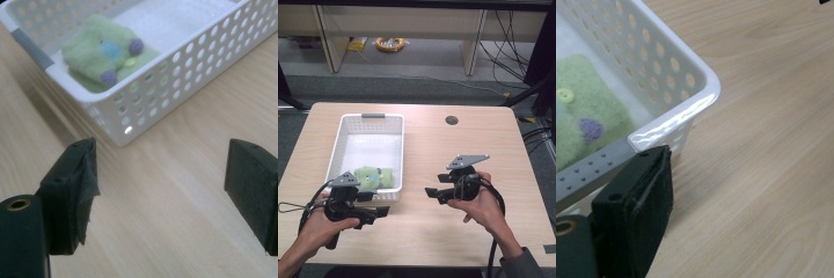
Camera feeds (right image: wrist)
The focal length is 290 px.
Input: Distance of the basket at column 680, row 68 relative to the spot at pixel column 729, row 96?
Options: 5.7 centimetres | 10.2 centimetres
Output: 10.2 centimetres
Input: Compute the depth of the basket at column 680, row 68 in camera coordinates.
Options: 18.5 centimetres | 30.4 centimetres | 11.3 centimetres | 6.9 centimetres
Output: 18.5 centimetres
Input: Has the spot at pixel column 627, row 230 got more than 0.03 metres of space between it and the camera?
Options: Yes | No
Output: Yes
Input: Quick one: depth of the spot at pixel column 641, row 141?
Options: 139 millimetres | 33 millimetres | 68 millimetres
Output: 139 millimetres
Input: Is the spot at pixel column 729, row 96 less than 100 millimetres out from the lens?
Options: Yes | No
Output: No
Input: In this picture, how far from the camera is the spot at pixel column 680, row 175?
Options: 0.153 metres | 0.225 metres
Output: 0.225 metres
